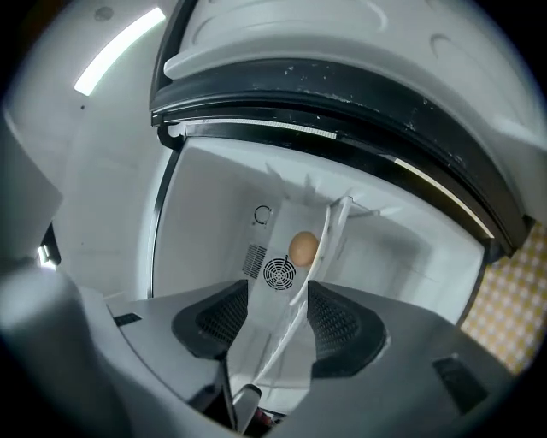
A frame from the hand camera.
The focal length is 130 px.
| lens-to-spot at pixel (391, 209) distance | 99 mm |
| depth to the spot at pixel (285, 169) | 119 mm |
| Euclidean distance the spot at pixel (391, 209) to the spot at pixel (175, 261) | 282 mm |
